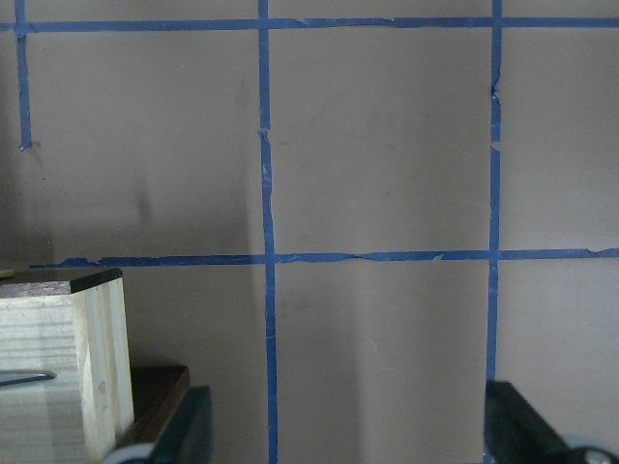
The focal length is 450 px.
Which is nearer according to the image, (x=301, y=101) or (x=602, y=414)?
(x=301, y=101)

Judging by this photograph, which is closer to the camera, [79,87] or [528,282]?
[79,87]

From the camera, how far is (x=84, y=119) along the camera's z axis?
1.496 ft

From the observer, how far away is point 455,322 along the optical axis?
0.484 m

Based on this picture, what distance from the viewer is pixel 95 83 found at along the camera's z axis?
453 mm

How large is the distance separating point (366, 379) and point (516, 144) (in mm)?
296

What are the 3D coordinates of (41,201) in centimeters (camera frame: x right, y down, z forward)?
(-27.9, -3.1, 46.2)

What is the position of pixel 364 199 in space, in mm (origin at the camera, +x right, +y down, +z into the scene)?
(55, -34, 470)

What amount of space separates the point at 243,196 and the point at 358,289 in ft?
0.511

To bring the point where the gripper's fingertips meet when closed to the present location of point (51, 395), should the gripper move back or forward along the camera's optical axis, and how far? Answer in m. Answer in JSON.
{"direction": "forward", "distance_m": 0.195}

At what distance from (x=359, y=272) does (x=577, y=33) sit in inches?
13.12

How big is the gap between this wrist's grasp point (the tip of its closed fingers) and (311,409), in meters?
0.356

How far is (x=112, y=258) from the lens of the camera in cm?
47.0

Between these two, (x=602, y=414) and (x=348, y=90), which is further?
(x=602, y=414)

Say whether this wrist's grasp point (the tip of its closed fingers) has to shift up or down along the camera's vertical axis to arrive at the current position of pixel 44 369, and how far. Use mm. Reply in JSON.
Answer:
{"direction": "down", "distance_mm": 51}

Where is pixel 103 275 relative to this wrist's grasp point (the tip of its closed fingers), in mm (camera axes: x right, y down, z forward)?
(-159, -27, 158)

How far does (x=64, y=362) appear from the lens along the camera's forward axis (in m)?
0.354

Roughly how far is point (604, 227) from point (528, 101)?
15.9 centimetres

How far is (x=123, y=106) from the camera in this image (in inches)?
17.94

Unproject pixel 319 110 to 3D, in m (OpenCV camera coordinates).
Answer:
(0.008, -0.124, 0.460)

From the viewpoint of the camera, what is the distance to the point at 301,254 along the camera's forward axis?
18.65 inches

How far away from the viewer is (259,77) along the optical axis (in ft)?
1.496

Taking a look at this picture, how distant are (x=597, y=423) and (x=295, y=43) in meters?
0.528

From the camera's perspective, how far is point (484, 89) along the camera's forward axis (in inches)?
18.20

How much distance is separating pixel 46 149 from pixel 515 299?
1.685 ft
